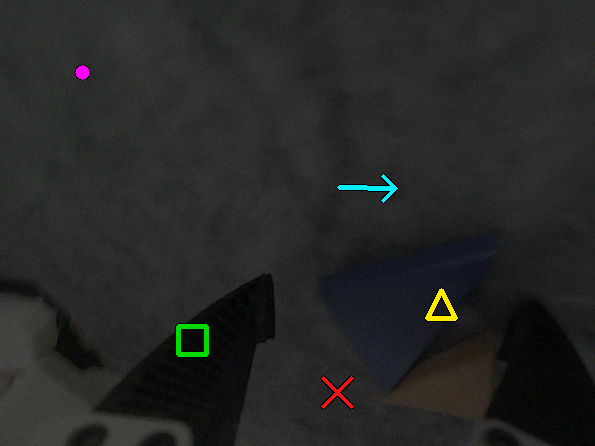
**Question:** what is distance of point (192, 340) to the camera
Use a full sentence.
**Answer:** From the viewpoint of this photo, point (192, 340) is 102 millimeters away.

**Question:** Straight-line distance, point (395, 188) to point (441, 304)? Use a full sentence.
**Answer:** From point (395, 188) to point (441, 304) it is 35 millimeters.

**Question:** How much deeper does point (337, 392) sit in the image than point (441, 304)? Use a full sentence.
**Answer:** Behind point (441, 304), at a greater camera distance, sits point (337, 392), by 52 millimeters.

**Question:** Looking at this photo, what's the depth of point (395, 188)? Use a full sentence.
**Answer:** The range from the camera to point (395, 188) is 108 millimeters.

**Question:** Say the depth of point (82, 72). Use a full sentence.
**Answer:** The photo places point (82, 72) at a depth of 117 millimeters.

